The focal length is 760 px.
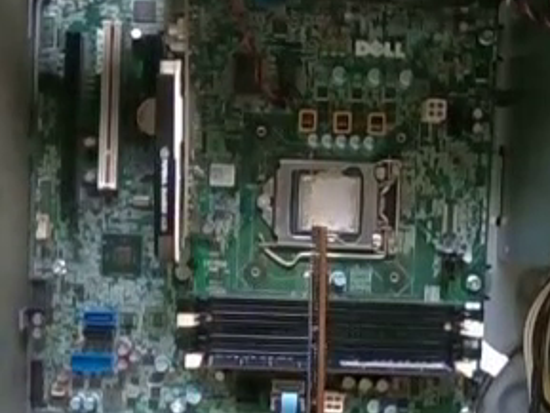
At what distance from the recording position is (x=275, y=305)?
0.400 meters

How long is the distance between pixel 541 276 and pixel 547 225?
7.4 cm

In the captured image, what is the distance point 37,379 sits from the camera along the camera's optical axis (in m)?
0.394

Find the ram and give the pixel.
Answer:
(320, 341)

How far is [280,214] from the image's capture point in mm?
403

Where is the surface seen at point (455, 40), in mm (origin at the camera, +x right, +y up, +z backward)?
(97, 88, -415)

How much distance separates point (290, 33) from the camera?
1.349 ft

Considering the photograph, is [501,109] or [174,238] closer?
[174,238]

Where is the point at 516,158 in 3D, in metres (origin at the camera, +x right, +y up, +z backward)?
(0.127, 0.024, -0.404)

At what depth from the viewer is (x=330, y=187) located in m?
0.404

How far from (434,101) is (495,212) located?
0.071 m

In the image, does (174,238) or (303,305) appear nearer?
(174,238)

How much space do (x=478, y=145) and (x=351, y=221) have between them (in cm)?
8.1

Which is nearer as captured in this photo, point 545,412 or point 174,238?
point 174,238

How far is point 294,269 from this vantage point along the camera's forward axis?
16.01 inches

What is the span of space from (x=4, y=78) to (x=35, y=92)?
3.9 cm

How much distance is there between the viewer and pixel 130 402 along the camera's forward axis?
1.311 feet

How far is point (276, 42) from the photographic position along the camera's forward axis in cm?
41.1

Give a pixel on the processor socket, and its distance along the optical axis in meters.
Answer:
(328,198), 0.404 meters
